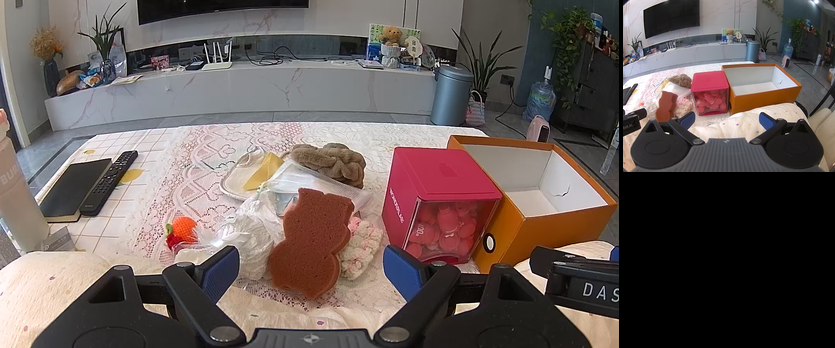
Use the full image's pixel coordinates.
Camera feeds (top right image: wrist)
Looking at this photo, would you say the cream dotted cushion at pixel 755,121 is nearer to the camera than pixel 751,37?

Yes.

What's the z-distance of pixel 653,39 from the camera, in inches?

56.8

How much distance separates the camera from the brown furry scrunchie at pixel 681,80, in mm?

391

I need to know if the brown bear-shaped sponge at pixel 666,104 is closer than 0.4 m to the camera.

Yes.

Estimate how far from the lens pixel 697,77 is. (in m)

0.341

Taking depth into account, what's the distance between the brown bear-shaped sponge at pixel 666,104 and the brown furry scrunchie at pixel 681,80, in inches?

5.3

